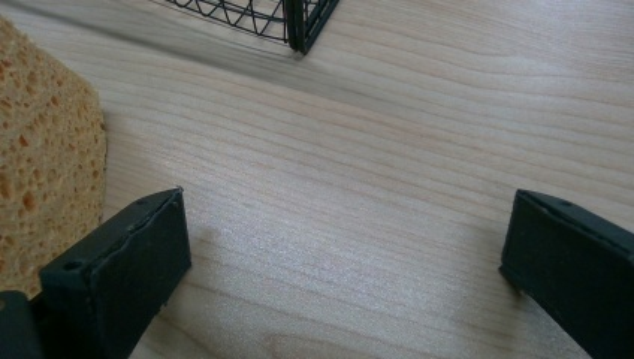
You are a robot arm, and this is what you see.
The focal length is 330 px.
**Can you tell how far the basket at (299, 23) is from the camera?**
0.118 m

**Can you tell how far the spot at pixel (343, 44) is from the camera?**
0.136 m

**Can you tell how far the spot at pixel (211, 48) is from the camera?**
0.135 m

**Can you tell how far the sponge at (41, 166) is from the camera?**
0.081 m

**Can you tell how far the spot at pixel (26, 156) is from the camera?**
0.077 m

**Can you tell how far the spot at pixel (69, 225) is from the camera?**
0.087 m

